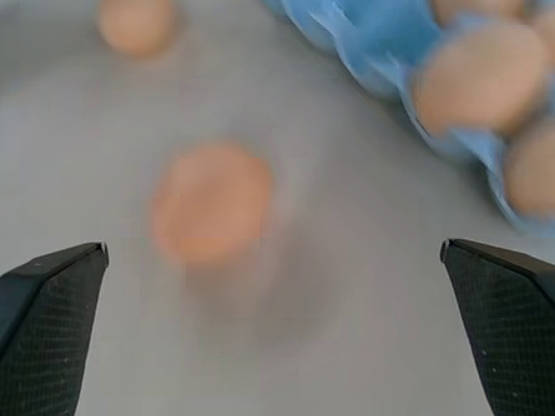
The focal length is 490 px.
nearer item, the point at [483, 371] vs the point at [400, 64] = the point at [483, 371]
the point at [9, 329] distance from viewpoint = 6.1cm
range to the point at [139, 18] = 25.6cm
